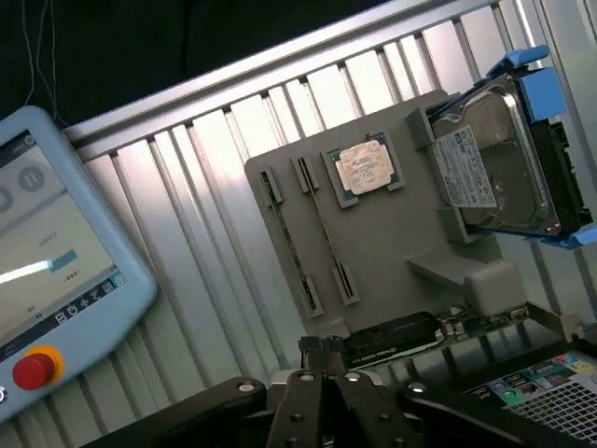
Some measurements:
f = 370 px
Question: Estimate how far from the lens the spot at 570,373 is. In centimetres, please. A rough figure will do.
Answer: 33 cm

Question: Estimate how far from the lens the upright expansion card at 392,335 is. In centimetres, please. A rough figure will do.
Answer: 30 cm

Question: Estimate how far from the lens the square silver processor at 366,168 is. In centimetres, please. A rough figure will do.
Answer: 34 cm

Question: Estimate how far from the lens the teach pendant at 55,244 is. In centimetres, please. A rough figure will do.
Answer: 33 cm

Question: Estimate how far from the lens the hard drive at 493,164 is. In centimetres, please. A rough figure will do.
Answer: 24 cm

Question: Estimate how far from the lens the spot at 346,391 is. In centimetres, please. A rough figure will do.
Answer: 10 cm

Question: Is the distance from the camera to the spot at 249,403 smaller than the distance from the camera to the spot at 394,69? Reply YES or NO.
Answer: YES

